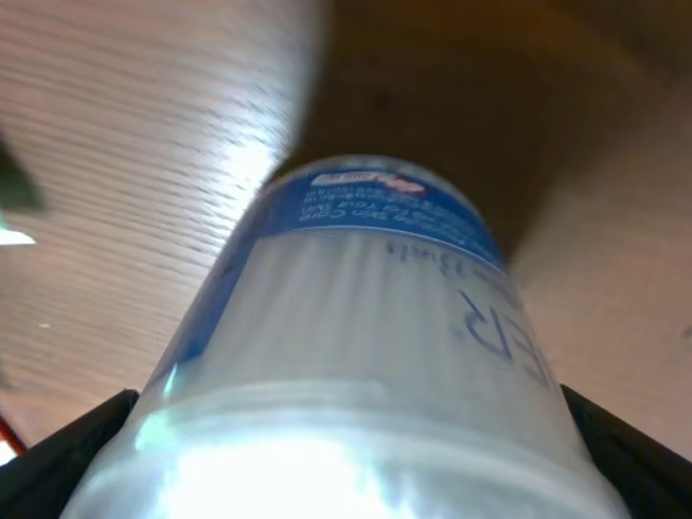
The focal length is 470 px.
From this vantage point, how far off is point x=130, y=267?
15.3 cm

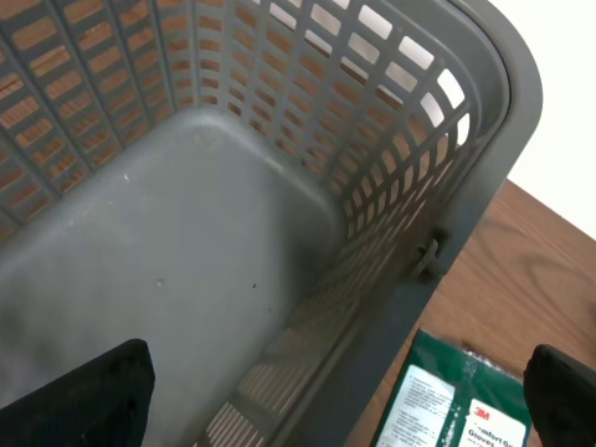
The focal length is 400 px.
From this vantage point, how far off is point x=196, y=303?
40.6 cm

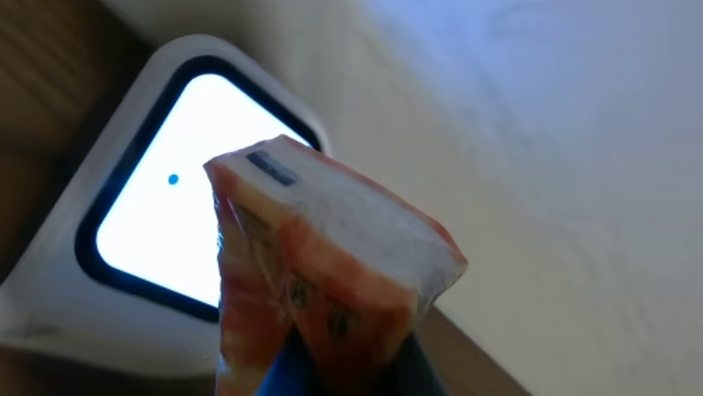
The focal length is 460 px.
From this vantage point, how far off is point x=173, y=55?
15.1 cm

